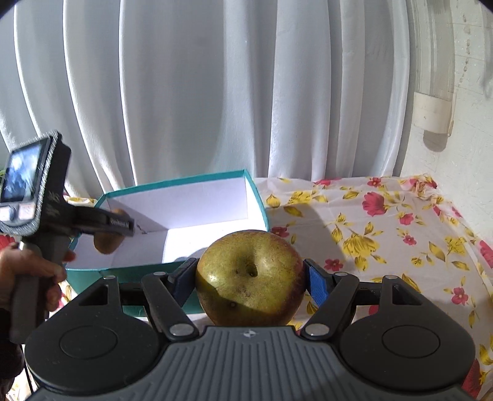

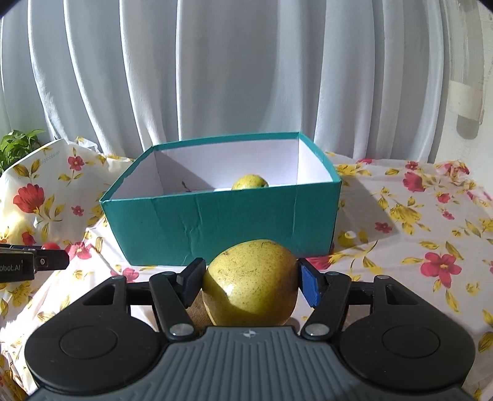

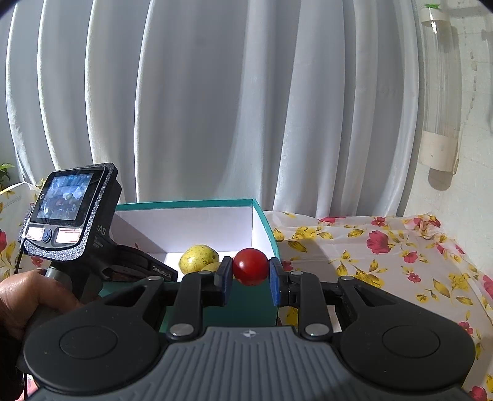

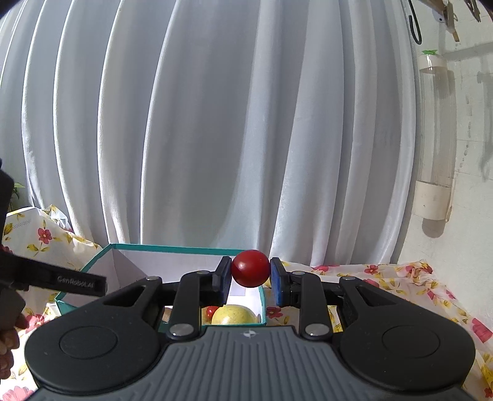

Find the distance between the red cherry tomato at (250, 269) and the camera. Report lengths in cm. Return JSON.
{"answer_cm": 13.0}

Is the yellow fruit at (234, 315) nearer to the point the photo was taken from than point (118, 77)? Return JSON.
{"answer": true}

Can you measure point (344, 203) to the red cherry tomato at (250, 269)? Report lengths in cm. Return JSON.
{"answer_cm": 49.3}

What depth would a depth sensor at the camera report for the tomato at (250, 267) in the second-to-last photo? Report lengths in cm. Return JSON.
{"answer_cm": 13.0}

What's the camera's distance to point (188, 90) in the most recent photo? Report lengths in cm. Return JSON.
{"answer_cm": 45.6}

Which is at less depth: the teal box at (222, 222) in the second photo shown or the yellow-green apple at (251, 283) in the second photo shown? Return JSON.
{"answer": "yellow-green apple"}

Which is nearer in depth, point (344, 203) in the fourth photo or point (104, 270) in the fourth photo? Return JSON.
{"answer": "point (104, 270) in the fourth photo"}

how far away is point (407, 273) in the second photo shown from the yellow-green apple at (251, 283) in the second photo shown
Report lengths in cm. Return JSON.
{"answer_cm": 25.4}

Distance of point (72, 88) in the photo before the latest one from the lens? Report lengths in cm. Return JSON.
{"answer_cm": 38.7}

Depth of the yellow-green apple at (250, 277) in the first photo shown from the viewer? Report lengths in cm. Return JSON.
{"answer_cm": 11.0}

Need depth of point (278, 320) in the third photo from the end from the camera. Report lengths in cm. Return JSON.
{"answer_cm": 10.9}

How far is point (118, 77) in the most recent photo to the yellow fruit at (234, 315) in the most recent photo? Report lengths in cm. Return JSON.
{"answer_cm": 54.1}

